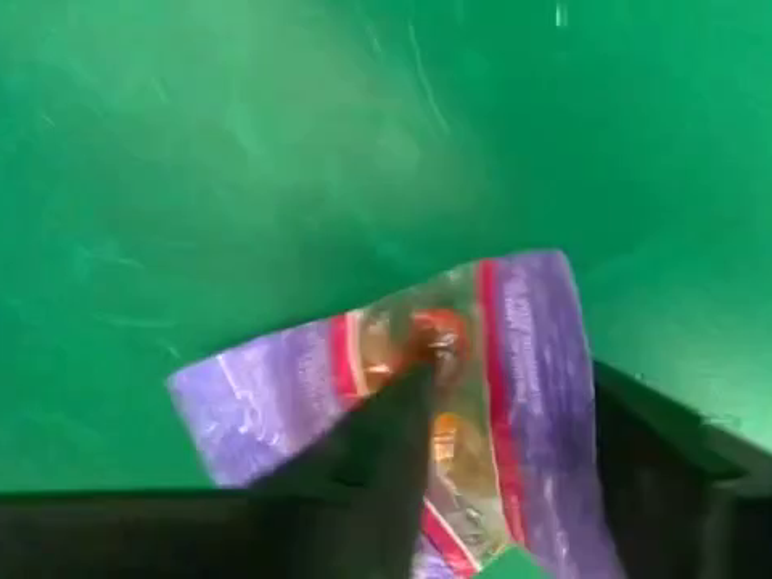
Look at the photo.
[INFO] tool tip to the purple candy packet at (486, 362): 14 millimeters
